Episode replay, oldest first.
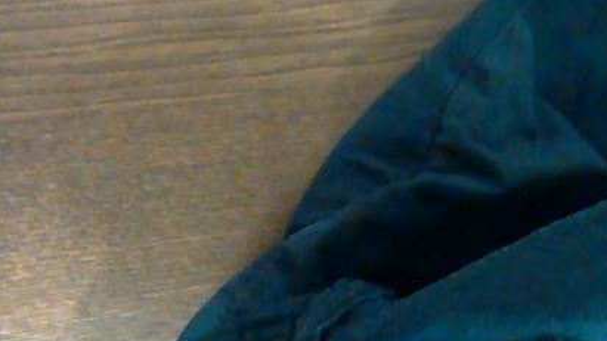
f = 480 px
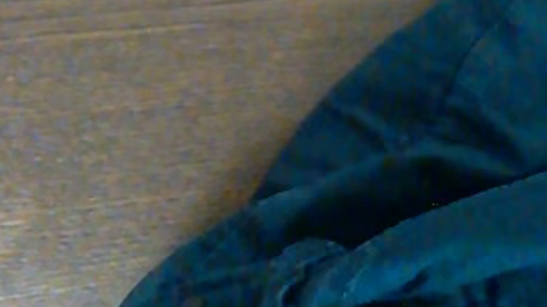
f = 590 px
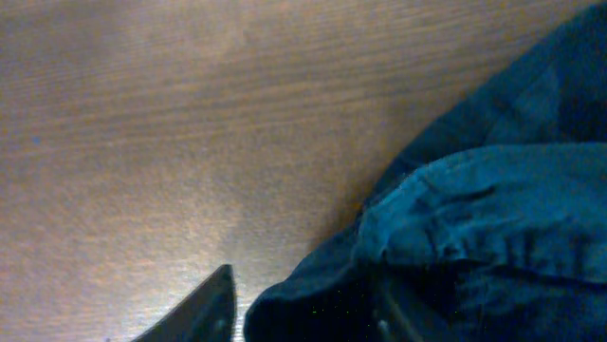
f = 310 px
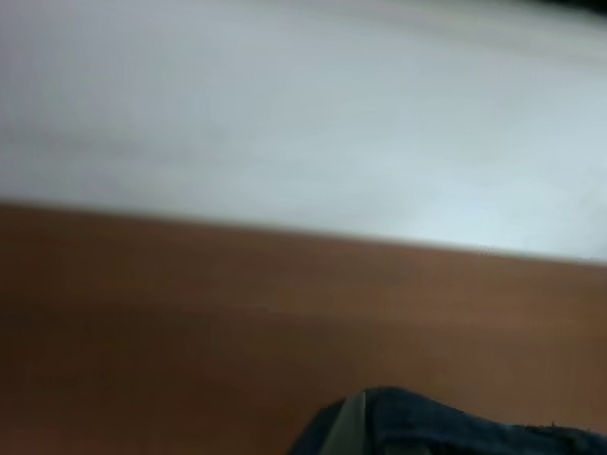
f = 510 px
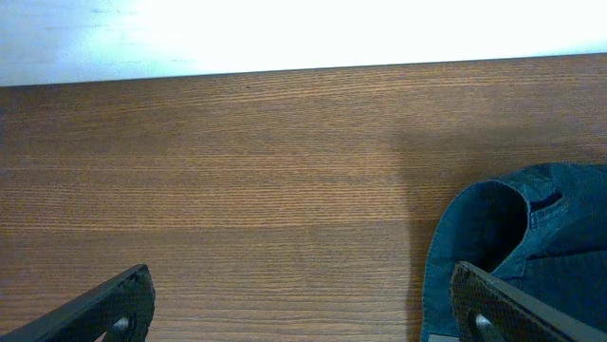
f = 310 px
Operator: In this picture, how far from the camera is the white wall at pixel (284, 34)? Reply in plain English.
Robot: Looks like 24.8 cm.
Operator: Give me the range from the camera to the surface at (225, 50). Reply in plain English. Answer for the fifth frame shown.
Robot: 26.5 cm or so.
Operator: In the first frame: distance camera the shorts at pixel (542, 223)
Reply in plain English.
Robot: Maybe 18.3 cm.
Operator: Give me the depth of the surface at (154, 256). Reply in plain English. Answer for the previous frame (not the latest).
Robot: I'd estimate 73.4 cm.
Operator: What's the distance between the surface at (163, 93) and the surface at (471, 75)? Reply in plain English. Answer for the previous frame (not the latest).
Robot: That's roughly 35.6 cm.
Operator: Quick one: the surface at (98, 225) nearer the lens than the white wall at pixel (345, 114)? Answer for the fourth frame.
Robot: no
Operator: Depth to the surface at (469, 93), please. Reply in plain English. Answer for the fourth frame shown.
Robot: Roughly 59.6 cm from the viewpoint.
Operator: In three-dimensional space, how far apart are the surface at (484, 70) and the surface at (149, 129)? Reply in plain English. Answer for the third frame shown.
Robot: Around 20.3 cm.
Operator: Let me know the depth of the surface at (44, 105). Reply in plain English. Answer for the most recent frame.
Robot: 30.2 cm, roughly.
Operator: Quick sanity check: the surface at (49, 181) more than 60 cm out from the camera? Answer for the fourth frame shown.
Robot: yes
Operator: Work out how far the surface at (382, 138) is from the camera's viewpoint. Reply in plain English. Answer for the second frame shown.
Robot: That's 18.0 cm.
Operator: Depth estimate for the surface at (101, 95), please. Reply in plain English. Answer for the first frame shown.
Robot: Roughly 18.8 cm.
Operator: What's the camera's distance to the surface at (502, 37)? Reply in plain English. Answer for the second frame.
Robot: Somewhere near 18.0 cm.
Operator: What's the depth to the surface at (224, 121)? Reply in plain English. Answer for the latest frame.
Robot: Estimated at 29.0 cm.
